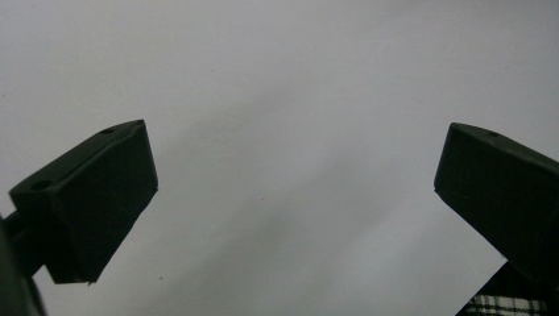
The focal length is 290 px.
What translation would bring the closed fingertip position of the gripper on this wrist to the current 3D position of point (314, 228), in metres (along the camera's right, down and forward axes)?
(0.014, 0.042, 0.045)

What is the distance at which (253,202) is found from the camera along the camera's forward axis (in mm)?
160

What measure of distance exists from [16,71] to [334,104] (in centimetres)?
22.6

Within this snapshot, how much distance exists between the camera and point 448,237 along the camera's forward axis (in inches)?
5.96

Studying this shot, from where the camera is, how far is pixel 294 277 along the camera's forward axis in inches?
5.61

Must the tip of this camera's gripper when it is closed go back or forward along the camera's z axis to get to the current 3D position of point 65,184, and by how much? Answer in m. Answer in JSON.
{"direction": "back", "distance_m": 0.050}

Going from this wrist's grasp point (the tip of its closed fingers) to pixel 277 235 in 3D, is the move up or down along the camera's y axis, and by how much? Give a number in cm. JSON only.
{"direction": "down", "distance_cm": 4.5}

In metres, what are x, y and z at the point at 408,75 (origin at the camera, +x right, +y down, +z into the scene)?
(0.091, -0.058, 0.201)

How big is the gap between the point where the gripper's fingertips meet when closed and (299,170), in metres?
0.062

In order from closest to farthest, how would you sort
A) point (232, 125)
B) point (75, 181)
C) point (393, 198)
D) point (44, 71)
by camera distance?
point (75, 181)
point (393, 198)
point (232, 125)
point (44, 71)

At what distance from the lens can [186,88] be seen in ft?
0.644

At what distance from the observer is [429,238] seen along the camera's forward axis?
151 millimetres

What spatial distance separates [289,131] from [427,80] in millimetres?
106

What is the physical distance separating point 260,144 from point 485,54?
0.182m

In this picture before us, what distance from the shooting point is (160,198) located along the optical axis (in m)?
0.161

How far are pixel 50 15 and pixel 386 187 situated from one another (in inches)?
11.35

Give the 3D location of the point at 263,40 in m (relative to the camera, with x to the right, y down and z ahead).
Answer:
(-0.013, -0.090, 0.217)

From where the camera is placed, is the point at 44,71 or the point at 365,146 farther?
the point at 44,71

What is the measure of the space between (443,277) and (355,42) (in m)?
0.167

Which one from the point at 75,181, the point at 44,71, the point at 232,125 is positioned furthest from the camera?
the point at 44,71

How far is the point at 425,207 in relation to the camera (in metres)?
0.159

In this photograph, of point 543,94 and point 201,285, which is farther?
point 543,94

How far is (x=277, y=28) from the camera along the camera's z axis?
223 mm

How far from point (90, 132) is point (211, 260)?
0.115m

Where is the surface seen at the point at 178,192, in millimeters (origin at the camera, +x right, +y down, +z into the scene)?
(-57, 20, 162)

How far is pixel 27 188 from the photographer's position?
0.055m
